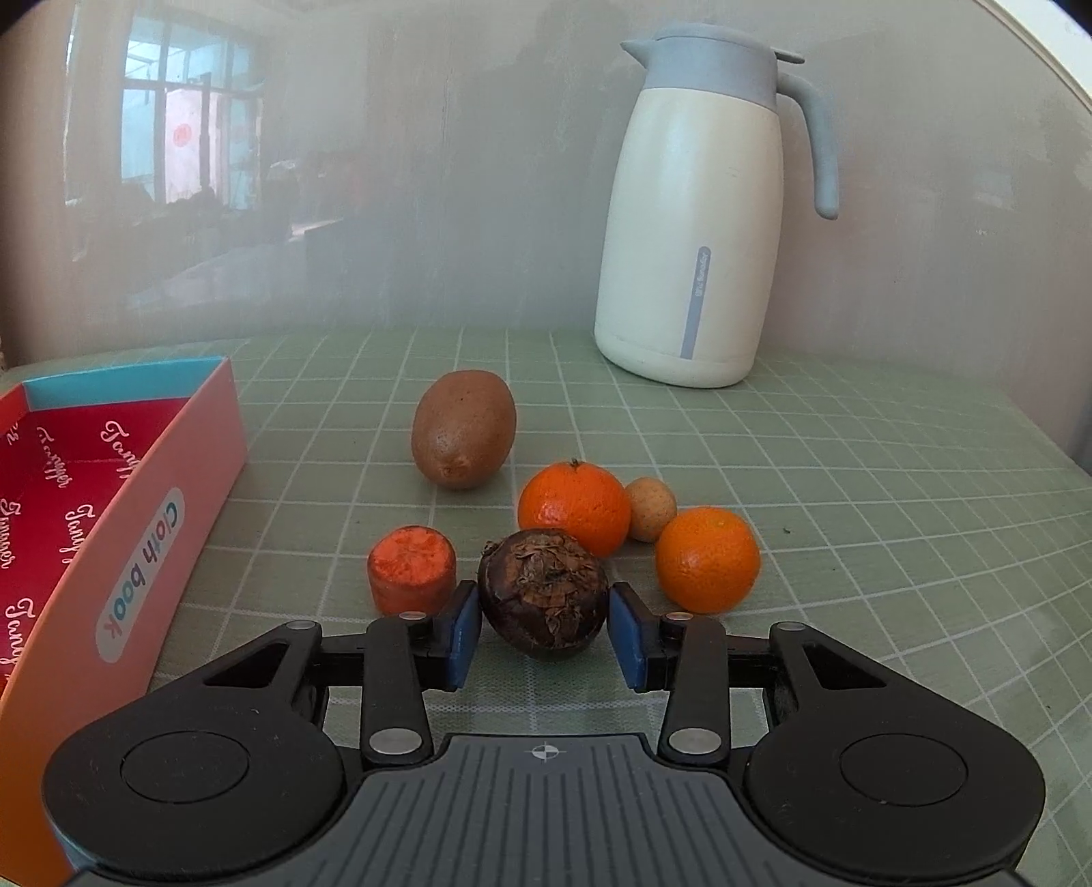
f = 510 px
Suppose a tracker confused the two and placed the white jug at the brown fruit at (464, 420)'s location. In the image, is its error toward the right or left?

left

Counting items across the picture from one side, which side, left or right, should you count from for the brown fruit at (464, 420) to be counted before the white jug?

left

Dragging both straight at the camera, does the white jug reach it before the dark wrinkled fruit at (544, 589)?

no

